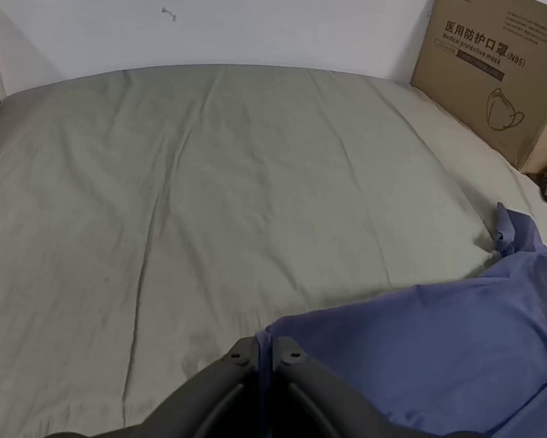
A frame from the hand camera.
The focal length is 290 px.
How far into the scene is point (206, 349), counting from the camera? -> 8.7 inches
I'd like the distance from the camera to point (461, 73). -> 30.5 inches
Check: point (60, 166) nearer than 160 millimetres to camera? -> No
